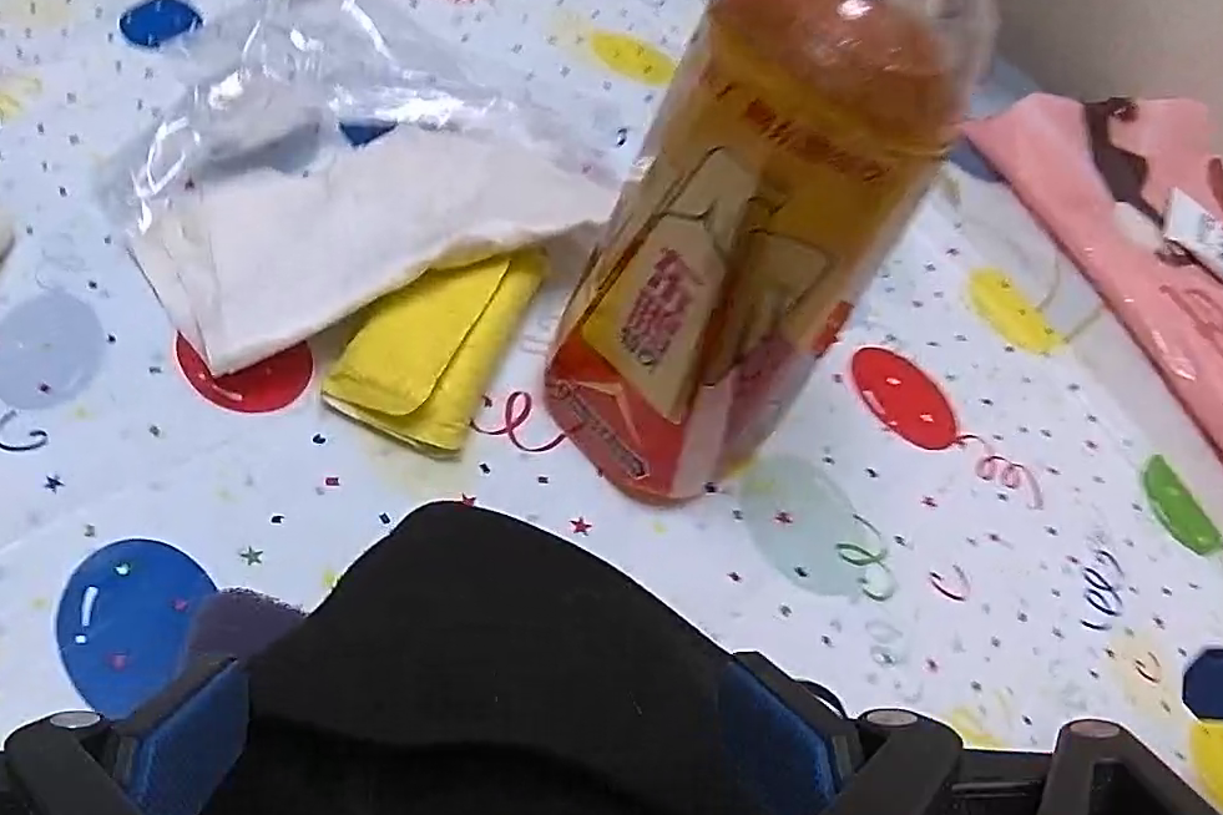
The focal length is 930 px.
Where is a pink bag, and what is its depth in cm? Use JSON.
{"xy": [1218, 314], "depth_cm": 40.5}
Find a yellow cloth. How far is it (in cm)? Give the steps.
Location: (433, 345)
Endpoints: (378, 302), (499, 361)
Size in pixels = sqrt((499 - 378)**2 + (361 - 302)**2) = 135 px
True size ~ 3.9 cm
Distance = focal length * true size / size in pixels = 930 * 3.9 / 135 = 26.9 cm
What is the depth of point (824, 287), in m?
0.20
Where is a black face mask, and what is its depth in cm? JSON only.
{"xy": [483, 638], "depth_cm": 16.1}
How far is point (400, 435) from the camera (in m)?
0.26
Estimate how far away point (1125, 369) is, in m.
0.37
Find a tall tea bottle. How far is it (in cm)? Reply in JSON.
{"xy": [757, 239], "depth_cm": 19.5}
